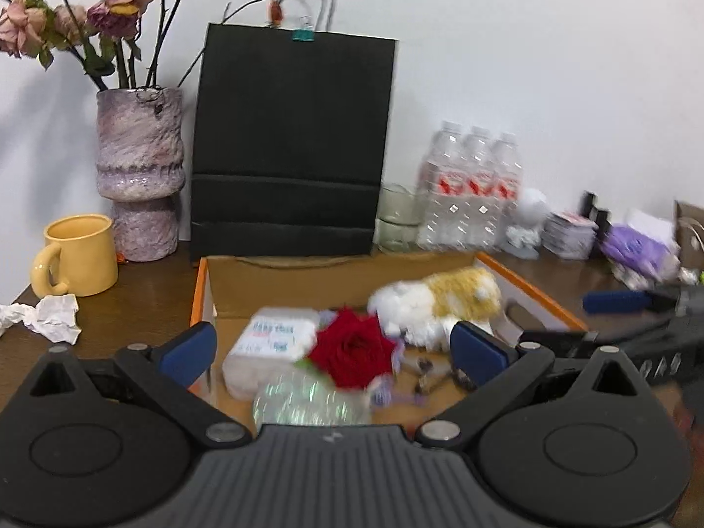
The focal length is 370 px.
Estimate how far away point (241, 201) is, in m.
0.47
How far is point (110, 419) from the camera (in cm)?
5.5
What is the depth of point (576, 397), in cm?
6.1
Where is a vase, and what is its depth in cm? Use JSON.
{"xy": [140, 143], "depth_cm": 40.7}
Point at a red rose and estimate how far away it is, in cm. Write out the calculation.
Location: (353, 352)
Edges: (329, 324), (378, 375)
Size in pixels = sqrt((378 - 329)^2 + (375 - 324)^2) = 71 px
True size ≈ 4.9 cm
Depth = focal length * true size / size in pixels = 370 * 4.9 / 71 = 25.5 cm
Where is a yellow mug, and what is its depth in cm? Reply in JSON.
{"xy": [80, 258], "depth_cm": 35.0}
